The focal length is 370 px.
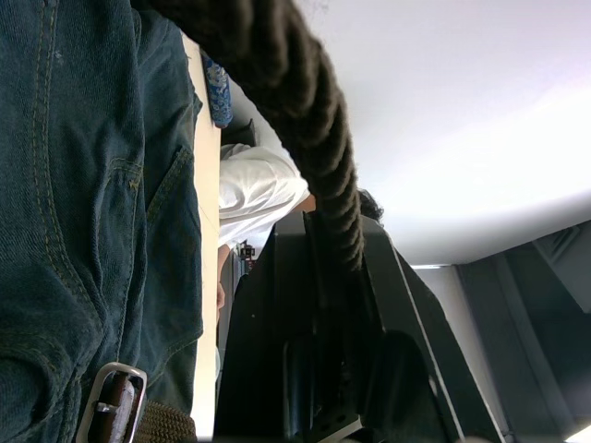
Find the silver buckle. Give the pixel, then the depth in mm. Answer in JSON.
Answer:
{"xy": [112, 406], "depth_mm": 169}

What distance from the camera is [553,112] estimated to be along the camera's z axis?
110.3 centimetres

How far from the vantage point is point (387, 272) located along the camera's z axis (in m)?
0.064

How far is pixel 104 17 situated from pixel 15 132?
8.7 centimetres

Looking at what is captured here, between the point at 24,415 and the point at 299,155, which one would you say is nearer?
the point at 299,155

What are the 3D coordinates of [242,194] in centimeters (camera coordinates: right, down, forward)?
(-12.5, -6.2, 86.8)

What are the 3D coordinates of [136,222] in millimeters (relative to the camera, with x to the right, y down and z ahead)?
(-94, 1, 214)

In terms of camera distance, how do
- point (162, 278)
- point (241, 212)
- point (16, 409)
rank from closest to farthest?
point (16, 409)
point (162, 278)
point (241, 212)

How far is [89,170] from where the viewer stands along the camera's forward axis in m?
0.171

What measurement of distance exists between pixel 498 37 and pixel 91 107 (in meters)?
0.974

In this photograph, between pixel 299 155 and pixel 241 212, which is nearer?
pixel 299 155

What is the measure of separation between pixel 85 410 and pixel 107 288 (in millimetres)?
55

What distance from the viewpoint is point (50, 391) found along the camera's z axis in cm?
12.3

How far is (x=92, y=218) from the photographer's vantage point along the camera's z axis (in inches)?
6.62

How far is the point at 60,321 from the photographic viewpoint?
0.459 feet

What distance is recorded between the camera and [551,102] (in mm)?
1064

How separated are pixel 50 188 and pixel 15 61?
0.049m

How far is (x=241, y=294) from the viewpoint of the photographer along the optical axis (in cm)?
6.4
